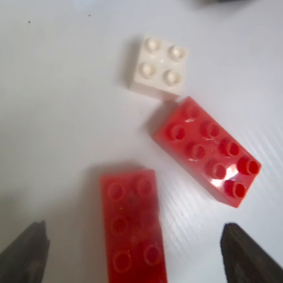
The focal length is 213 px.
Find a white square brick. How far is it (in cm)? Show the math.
Position in the image: (158, 65)
Edges: (136, 62), (185, 75)
Apparent size = sqrt((185 - 136)**2 + (75 - 62)**2) = 51 px
True size ~ 3.2 cm
Depth = focal length * true size / apparent size = 213 * 3.2 / 51 = 13.4 cm
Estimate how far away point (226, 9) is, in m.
0.171
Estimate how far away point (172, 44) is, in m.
0.137
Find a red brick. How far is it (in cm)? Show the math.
Position in the image: (206, 151)
Edges: (169, 115), (248, 190)
Apparent size = sqrt((248 - 169)**2 + (190 - 115)**2) = 109 px
True size ~ 6.3 cm
Depth = focal length * true size / apparent size = 213 * 6.3 / 109 = 12.3 cm
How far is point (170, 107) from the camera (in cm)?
14.9
